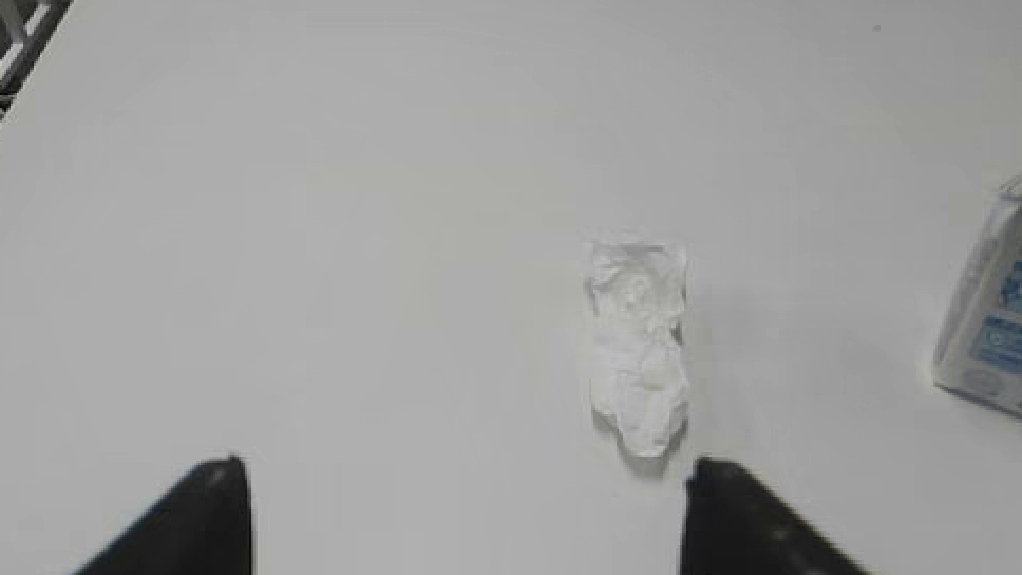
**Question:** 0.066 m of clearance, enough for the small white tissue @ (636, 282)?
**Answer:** yes

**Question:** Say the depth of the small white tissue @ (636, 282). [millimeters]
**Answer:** 443 mm

